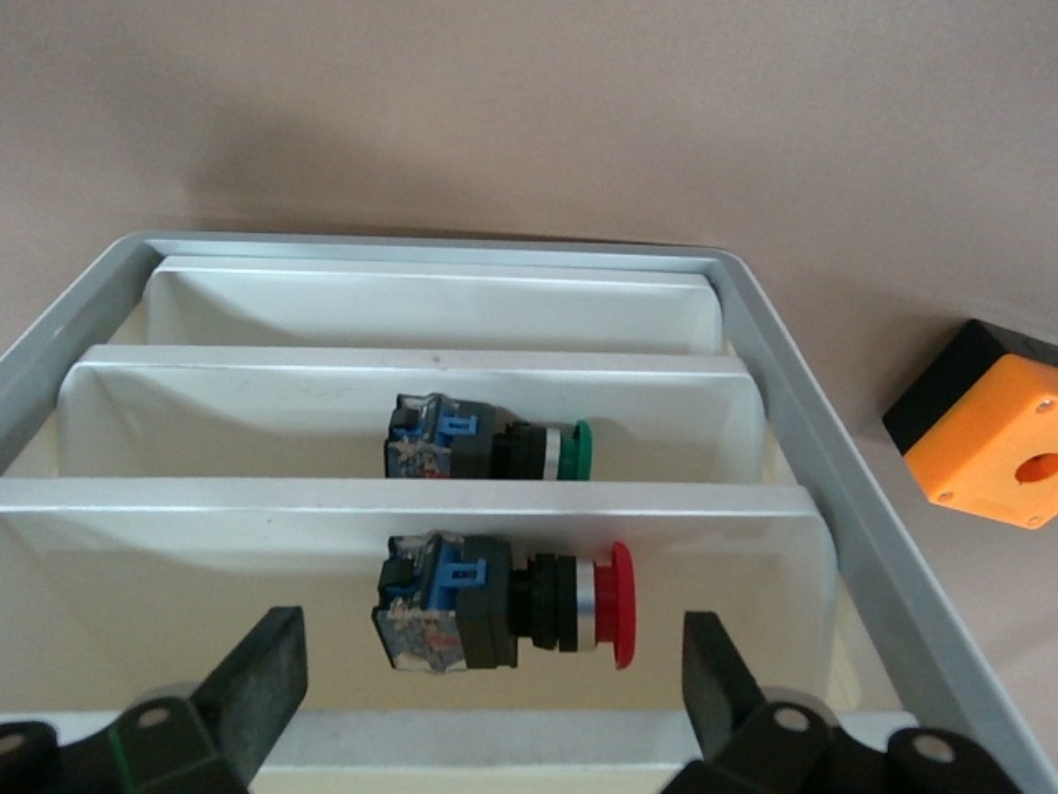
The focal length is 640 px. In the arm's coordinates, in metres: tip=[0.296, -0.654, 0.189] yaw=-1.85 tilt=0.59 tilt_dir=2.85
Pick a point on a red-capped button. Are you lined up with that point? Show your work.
Red-capped button: pixel (506, 601)
Spot straight below the gripper: (500, 528)
Offset right in the image ≈ 0.001 m
Offset up in the image ≈ -0.012 m
Image right, in the arm's axes = (cos(yaw), sin(yaw)) = (cos(-1.85), sin(-1.85)) = (-0.276, -0.961)
Image up, in the arm's axes = (-sin(yaw), cos(yaw)) = (0.961, -0.276)
Move = offset right · image right + offset up · image up = 0.001 · (-0.276, -0.961) + (-0.012) · (0.961, -0.276) = (-0.012, 0.002) m
Target = tip + move = (0.296, -0.654) + (-0.012, 0.002) = (0.284, -0.652) m
Length of the move = √((-0.012)² + 0.002²) = 0.012 m
Lined up (within 0.02 m)? 0.012 < 0.02, so yes
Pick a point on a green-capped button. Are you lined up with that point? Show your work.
Green-capped button: pixel (491, 450)
Spot straight below the gripper: (500, 528)
Offset right in the image ≈ -0.006 m
Offset up in the image ≈ -0.012 m (measured parallel to the ground, though from here the point appears above the landing spot)
Image right, in the arm's axes = (cos(yaw), sin(yaw)) = (cos(-1.85), sin(-1.85)) = (-0.276, -0.961)
Image up, in the arm's axes = (-sin(yaw), cos(yaw)) = (0.961, -0.276)
Move = offset right · image right + offset up · image up = -0.006 · (-0.276, -0.961) + (-0.012) · (0.961, -0.276) = (-0.010, 0.009) m
Target = tip + move = (0.296, -0.654) + (-0.010, 0.009) = (0.286, -0.645) m
Length of the move = √((-0.010)² + 0.009²) = 0.013 m
Lined up (within 0.02 m)? 0.013 < 0.02, so yes
